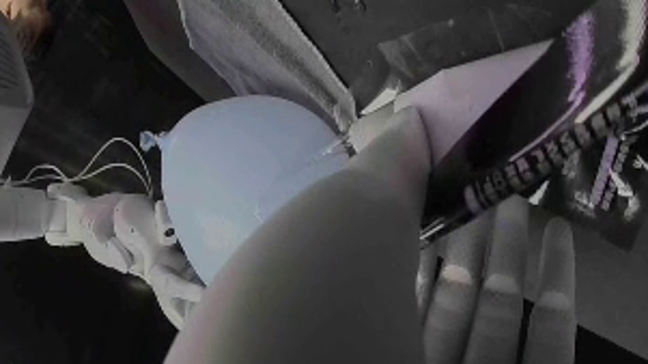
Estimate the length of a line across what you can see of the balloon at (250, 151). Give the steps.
Actual size: about 13.4 cm
Opposite edges: (172, 218), (302, 107)
Size in pixels = sqrt((302 - 172)^2 + (218 - 107)^2) = 171 px
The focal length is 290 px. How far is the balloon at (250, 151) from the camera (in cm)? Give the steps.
Depth = focal length * actual size / size in pixels = 290 * 13.4 / 171 = 22.7 cm
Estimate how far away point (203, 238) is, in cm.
22.3
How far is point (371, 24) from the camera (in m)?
0.139
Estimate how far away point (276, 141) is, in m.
0.213
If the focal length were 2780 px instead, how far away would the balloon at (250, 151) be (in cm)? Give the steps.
Depth = focal length * actual size / size in pixels = 2780 * 13.4 / 171 = 217.8 cm
